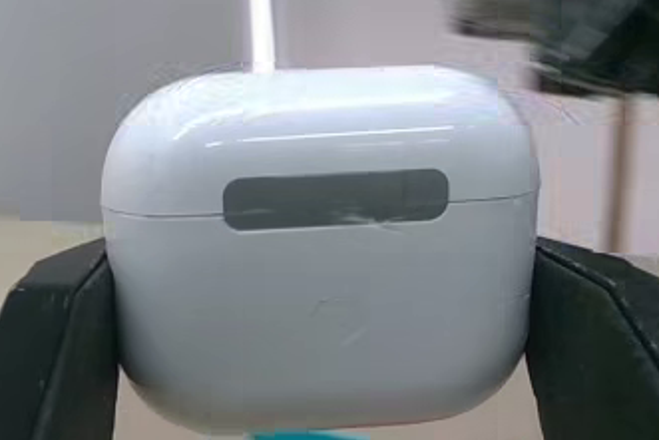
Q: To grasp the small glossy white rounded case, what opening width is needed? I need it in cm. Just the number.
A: 4.8
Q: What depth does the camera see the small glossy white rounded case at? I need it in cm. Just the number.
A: 8.7
